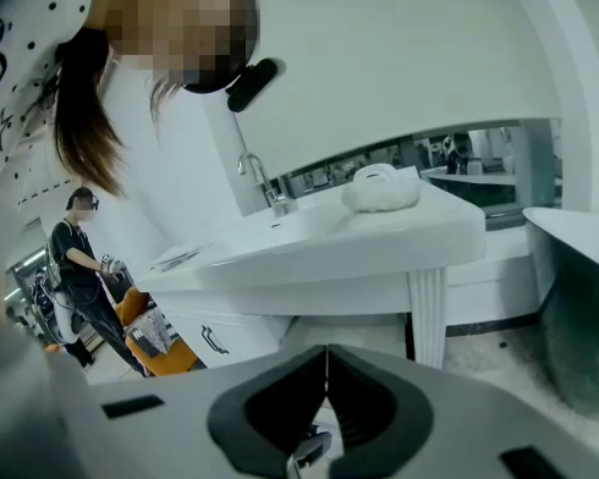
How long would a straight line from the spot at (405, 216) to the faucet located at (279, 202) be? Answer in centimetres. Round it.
~53 cm
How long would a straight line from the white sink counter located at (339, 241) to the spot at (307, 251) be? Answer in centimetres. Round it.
~4 cm
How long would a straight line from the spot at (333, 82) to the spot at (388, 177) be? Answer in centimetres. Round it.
~65 cm
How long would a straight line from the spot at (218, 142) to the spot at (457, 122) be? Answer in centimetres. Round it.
~107 cm
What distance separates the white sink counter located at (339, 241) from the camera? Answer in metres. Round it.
Close to 0.18 m.
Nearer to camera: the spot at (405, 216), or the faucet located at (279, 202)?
Looks like the spot at (405, 216).
